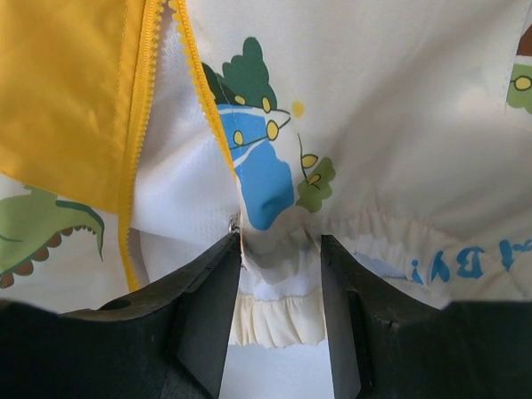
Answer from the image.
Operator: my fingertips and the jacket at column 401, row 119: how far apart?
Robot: ~7.0 cm
